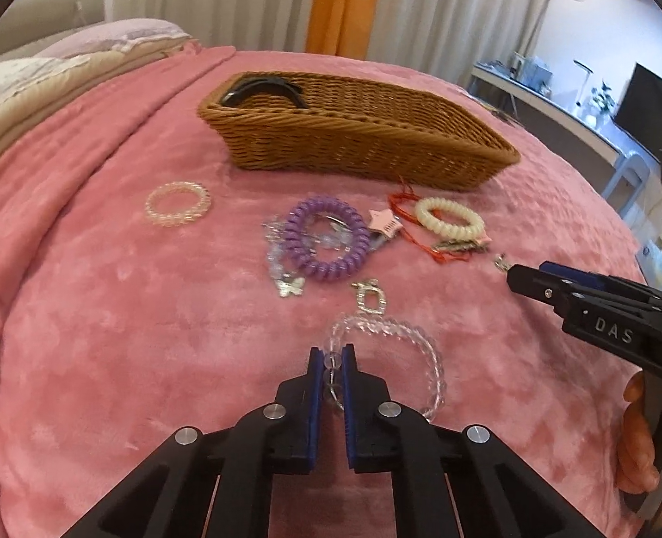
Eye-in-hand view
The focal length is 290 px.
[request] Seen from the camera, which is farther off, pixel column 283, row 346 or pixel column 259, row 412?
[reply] I think pixel column 283, row 346.
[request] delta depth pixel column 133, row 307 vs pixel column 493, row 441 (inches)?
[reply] Approximately 2.4 inches.
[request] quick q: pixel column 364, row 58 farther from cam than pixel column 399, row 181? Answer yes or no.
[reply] yes
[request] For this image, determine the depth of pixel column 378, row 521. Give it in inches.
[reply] About 2.9 inches from the camera.
